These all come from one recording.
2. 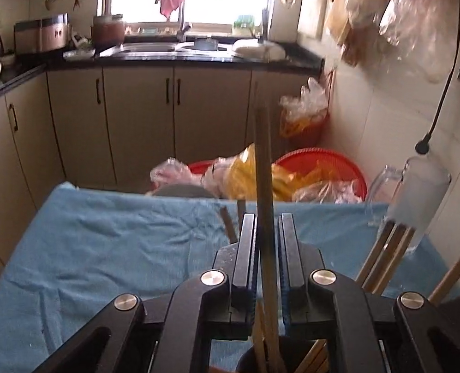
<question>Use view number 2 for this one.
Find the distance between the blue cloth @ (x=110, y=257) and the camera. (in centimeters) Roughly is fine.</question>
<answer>Approx. 38 centimeters.</answer>
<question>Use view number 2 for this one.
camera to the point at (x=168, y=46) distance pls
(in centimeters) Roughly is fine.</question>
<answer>Approx. 146 centimeters.</answer>
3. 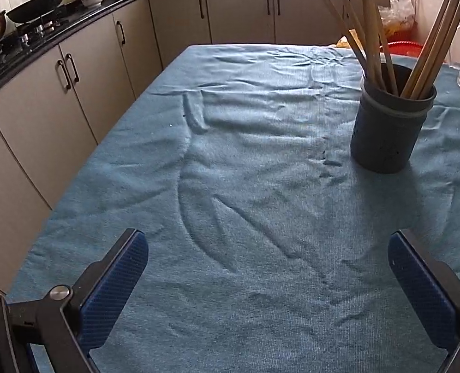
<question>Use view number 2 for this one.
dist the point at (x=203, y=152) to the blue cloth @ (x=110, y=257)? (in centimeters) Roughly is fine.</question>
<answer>Approx. 115 centimeters.</answer>
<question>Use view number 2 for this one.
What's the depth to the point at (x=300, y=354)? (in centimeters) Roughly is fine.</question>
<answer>Approx. 21 centimeters.</answer>
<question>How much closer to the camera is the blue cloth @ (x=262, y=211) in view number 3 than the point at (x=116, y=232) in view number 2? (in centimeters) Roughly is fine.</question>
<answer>15 centimeters.</answer>
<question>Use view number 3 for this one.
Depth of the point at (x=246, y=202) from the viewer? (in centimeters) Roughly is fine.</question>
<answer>Approx. 29 centimeters.</answer>
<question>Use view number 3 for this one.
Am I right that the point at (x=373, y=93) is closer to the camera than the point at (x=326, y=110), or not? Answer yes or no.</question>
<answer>Yes.</answer>
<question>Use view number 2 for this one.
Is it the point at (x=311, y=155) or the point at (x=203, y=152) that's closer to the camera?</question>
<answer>The point at (x=311, y=155).</answer>
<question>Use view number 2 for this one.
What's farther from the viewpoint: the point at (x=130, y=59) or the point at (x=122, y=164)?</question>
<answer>The point at (x=122, y=164).</answer>
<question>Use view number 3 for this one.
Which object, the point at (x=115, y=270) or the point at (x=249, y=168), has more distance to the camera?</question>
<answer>The point at (x=249, y=168).</answer>
